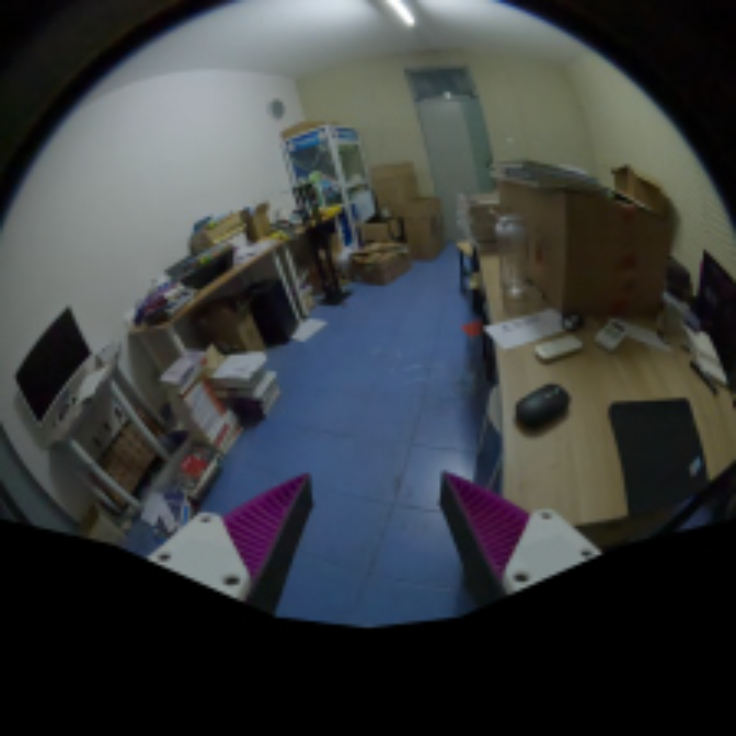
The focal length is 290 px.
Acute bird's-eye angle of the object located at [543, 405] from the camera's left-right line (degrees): 17 deg
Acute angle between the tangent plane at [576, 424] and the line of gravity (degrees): 90 deg
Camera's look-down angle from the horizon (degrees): 37 deg
